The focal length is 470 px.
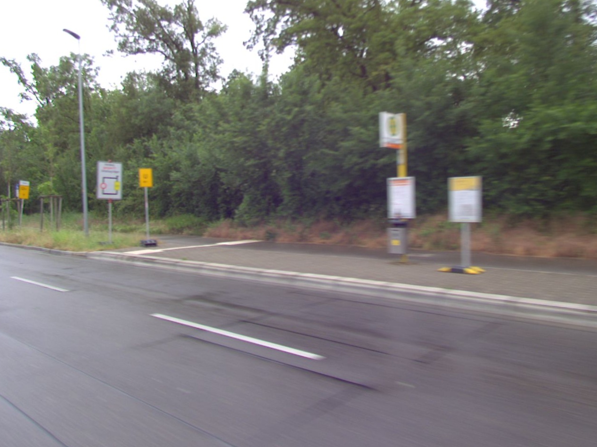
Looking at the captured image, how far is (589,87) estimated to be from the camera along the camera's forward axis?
1284cm

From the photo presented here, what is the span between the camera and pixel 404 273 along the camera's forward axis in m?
8.92

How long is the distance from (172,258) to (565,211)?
1089 centimetres

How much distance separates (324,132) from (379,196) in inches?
137

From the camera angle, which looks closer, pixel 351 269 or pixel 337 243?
pixel 351 269

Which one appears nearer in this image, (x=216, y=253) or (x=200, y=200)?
(x=216, y=253)

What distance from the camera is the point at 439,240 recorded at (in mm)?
13190

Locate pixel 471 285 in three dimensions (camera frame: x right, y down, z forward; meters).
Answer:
(2.79, 0.97, 7.63)

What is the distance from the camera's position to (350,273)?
360 inches

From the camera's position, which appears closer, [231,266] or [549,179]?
[231,266]

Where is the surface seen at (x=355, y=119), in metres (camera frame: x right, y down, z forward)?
(2.05, -3.65, 16.85)

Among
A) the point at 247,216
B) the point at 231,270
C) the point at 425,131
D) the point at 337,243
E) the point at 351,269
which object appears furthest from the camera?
the point at 247,216

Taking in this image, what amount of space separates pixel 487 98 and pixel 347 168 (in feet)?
15.4

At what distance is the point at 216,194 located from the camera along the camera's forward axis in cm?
2383

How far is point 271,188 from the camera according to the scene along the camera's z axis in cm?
2043

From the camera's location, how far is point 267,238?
17.4 m

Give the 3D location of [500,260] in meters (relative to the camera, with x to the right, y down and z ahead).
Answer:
(5.06, 0.89, 11.80)

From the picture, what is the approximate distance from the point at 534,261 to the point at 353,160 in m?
6.10

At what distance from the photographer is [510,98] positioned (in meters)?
13.6

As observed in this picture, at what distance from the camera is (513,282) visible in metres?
7.72

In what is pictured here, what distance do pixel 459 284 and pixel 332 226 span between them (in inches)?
391

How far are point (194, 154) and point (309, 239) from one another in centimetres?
1052

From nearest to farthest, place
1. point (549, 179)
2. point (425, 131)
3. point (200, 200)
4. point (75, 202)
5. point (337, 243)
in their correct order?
point (549, 179), point (425, 131), point (337, 243), point (200, 200), point (75, 202)
